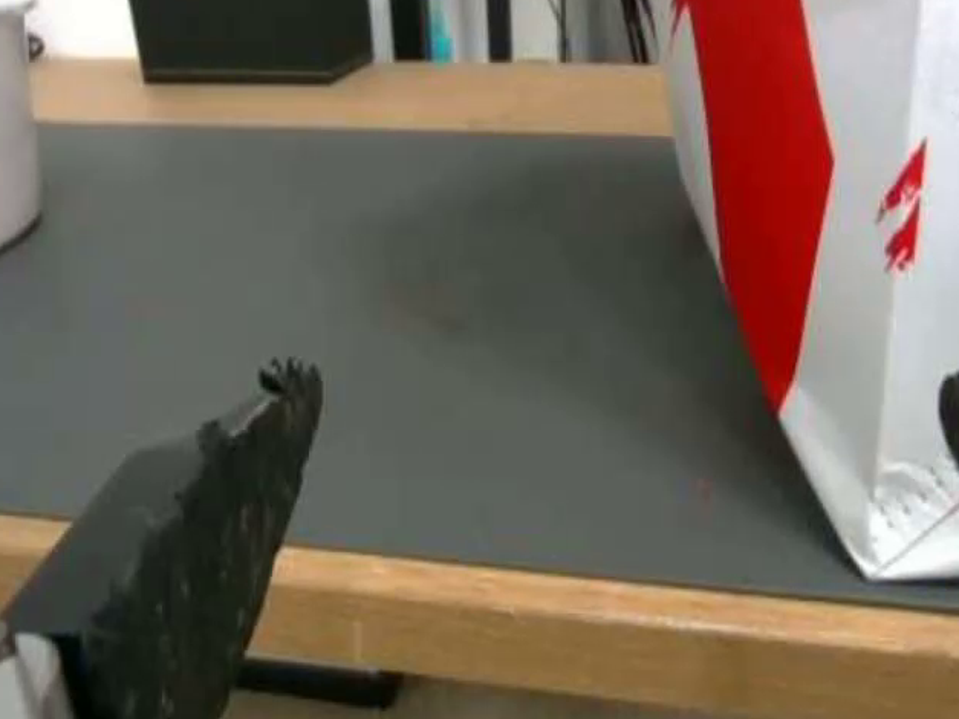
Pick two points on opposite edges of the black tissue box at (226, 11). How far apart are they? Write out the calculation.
Physical size ≈ 22.7 cm
Edge pixels: (131, 13), (367, 10)
Size in the image = √((367 - 131)² + (13 - 10)²) = 236 px
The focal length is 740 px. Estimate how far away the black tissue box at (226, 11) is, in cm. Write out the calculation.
Distance = focal length × physical size / size in the image = 740 × 22.7 / 236 = 71.2 cm
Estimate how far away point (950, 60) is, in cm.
17.7
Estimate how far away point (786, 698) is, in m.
0.23
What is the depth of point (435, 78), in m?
0.75
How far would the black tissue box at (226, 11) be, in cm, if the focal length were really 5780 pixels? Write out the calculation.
Distance = focal length × physical size / size in the image = 5780 × 22.7 / 236 = 556.0 cm
